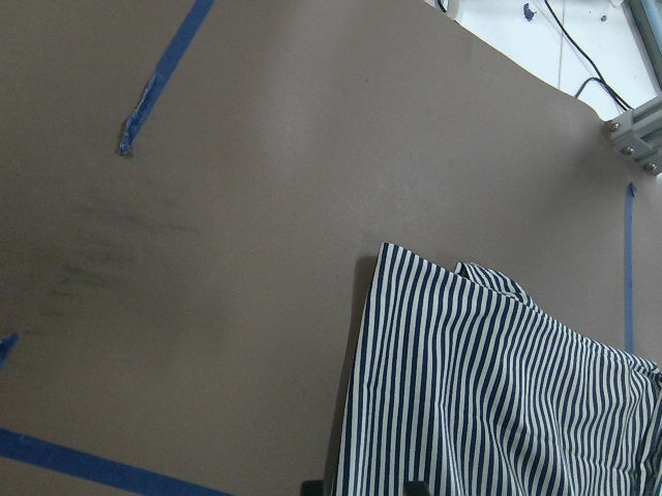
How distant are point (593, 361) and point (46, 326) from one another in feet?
1.177

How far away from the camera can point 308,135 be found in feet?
1.038

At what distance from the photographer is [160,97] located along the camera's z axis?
28.0 centimetres

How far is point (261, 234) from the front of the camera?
0.921 feet

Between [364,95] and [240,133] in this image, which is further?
[364,95]

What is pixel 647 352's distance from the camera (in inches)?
15.53

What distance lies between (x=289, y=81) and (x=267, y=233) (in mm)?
112

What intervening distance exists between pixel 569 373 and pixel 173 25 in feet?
1.172

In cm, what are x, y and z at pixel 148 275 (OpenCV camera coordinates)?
(-9.4, 1.3, 24.7)

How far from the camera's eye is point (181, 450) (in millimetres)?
229

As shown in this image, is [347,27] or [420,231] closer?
[420,231]

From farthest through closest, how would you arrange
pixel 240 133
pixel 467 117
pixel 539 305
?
pixel 467 117
pixel 539 305
pixel 240 133

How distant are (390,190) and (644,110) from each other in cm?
27.8

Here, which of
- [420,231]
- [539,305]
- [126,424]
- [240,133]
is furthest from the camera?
[539,305]

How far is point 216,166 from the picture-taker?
281 mm

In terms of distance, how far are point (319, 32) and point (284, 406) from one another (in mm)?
258

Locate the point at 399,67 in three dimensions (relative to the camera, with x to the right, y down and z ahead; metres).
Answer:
(0.053, -0.142, 0.372)

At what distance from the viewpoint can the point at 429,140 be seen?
36.3cm

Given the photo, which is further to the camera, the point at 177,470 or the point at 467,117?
the point at 467,117

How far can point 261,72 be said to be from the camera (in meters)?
0.315

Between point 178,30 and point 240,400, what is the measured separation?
0.225m

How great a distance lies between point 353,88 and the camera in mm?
346

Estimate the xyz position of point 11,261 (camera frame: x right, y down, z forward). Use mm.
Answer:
(-148, 5, 223)
